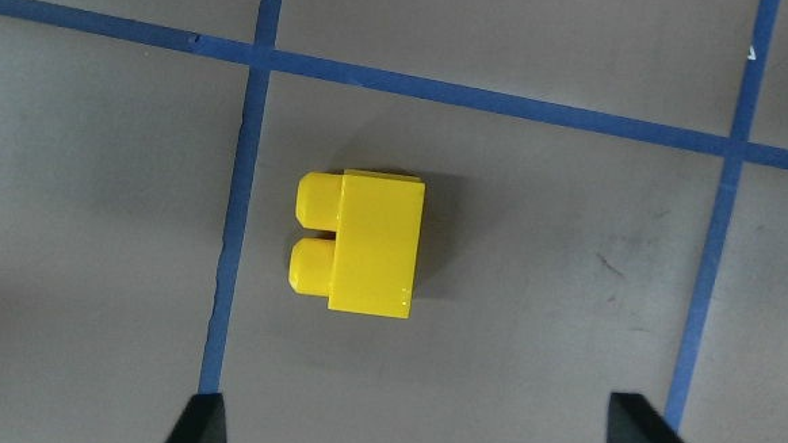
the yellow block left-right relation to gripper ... Left
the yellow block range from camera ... 11.1 in
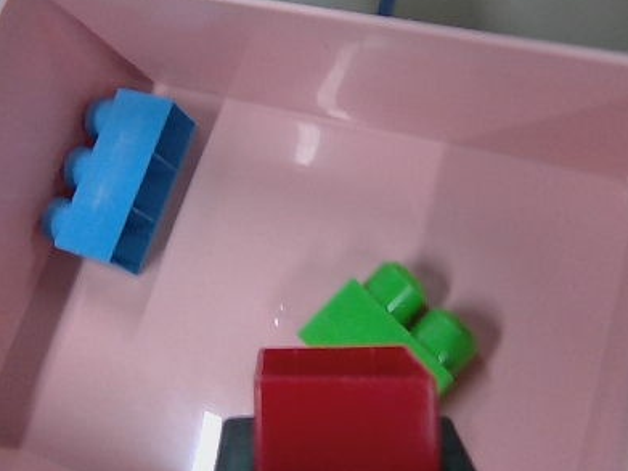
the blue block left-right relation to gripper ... Left
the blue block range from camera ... 15.8 in
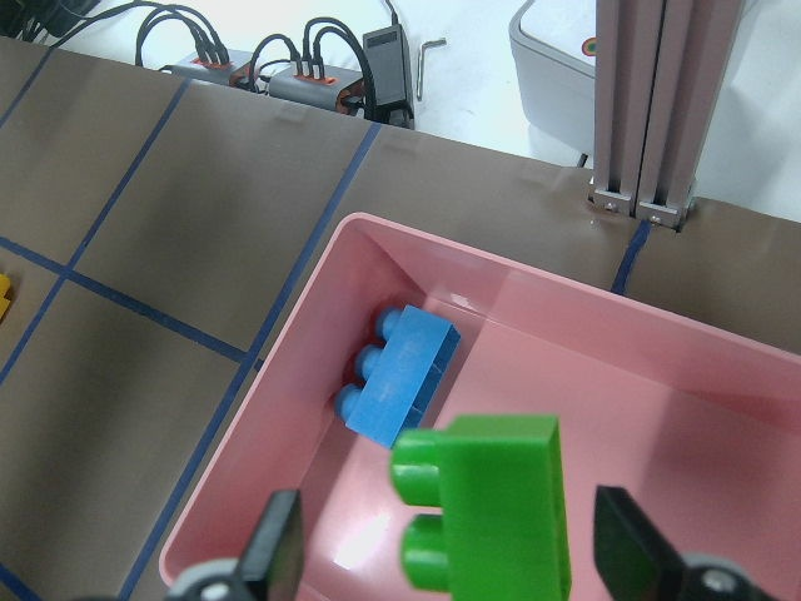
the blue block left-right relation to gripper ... Left
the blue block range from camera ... 15.5 in
